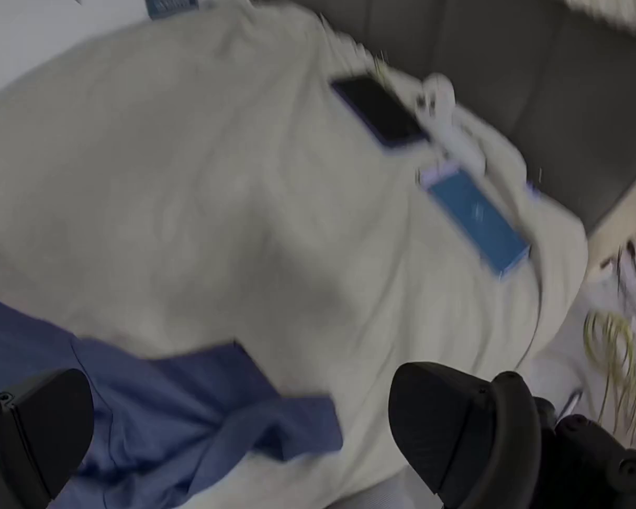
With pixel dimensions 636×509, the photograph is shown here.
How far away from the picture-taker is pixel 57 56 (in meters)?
0.39

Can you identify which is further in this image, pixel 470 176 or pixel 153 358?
pixel 470 176

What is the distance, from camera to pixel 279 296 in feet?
0.69

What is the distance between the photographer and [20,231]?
7.89 inches

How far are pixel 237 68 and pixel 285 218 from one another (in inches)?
9.41

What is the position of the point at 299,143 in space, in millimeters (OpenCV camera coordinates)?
(-15, -106, 273)

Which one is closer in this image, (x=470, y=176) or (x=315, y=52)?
(x=470, y=176)

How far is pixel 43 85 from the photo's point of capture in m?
0.33

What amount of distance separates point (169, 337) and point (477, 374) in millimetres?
226

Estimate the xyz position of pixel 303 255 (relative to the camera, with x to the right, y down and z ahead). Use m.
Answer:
(-0.011, 0.001, 0.226)

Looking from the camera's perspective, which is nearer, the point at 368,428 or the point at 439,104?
the point at 368,428

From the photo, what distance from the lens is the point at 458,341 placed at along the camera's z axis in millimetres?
207

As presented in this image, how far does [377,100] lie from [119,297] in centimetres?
33.2

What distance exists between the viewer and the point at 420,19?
0.37 meters

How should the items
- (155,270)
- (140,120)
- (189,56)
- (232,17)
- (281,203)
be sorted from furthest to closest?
(232,17), (189,56), (140,120), (281,203), (155,270)

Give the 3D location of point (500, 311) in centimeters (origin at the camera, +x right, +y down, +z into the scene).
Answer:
(15.0, 4.8, 21.7)

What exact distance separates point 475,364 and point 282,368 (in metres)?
0.14

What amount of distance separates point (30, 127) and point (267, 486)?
0.53 meters

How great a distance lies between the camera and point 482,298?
221 mm

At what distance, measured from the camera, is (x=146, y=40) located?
0.38 metres

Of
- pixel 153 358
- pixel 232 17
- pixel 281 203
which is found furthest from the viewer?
pixel 232 17

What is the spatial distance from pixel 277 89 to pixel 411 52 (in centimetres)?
28.0

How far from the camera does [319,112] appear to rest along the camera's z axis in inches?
11.57
